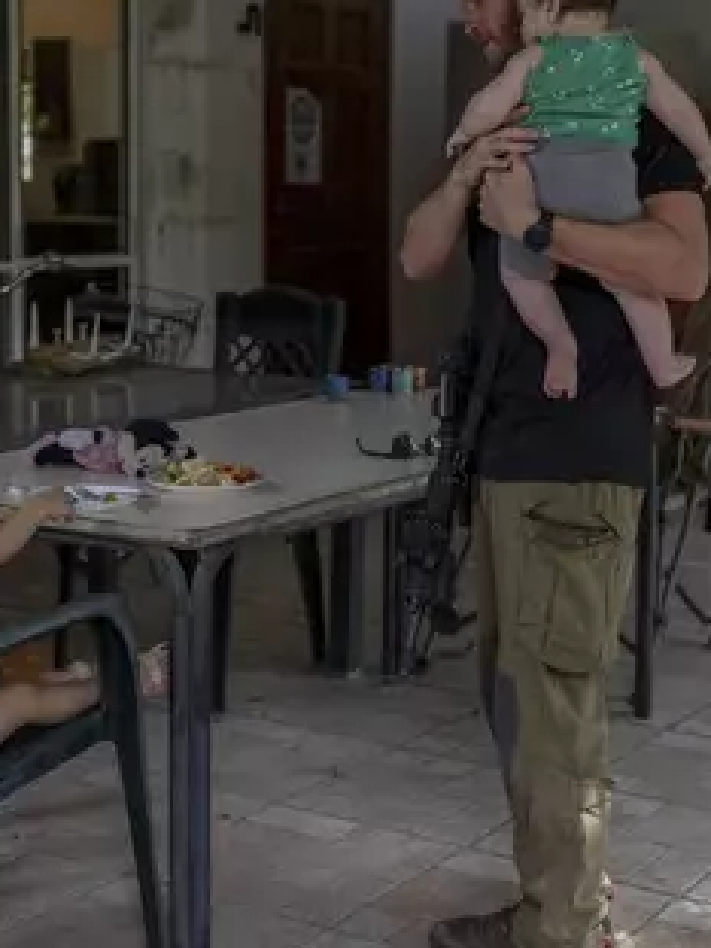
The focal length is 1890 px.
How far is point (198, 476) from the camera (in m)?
3.37
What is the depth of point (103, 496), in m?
3.16
